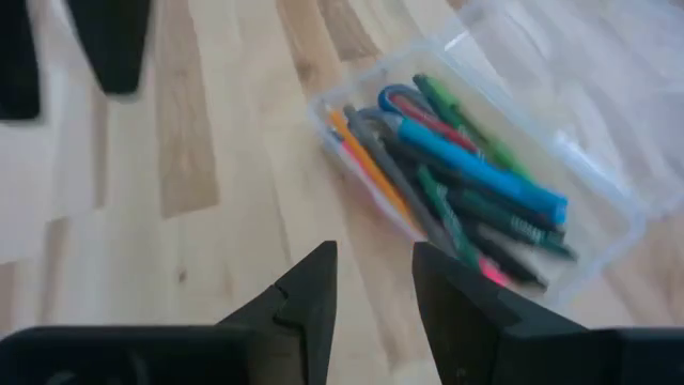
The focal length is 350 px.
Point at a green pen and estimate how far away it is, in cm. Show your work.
Pixel: (442, 101)
Endpoints: (415, 76), (519, 175)
Size in the image = sqrt((519 - 415)**2 + (175 - 76)**2) = 144 px
Real size ~ 12.0 cm
Distance = focal length * real size / size in the image = 350 * 12.0 / 144 = 29.2 cm
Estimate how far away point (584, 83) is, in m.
0.308
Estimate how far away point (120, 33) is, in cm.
9.3
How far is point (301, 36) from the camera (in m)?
0.353
